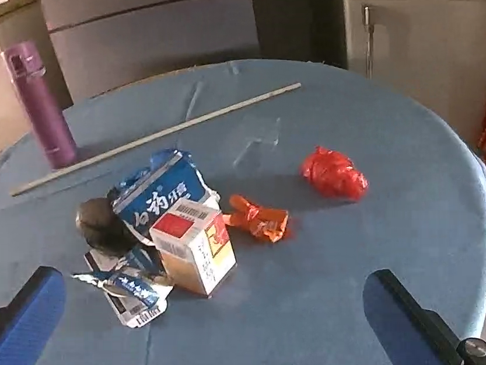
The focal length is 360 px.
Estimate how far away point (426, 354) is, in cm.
6.9
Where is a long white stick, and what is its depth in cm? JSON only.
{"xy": [155, 136], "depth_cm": 61.6}
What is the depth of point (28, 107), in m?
0.532
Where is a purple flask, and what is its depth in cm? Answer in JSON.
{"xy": [39, 106], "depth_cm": 53.8}
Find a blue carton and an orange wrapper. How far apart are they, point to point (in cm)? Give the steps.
Blue carton: at (162, 197), depth: about 36.1 cm
Orange wrapper: at (261, 217), depth: about 38.5 cm
Difference in the image plane: about 10.7 cm
Depth difference = 38.5 - 36.1 = 2.4 cm
Distance = sqrt(difference in the image plane^2 + depth difference^2) = sqrt(10.7^2 + 2.4^2) = 11.0 cm
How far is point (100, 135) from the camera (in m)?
0.661
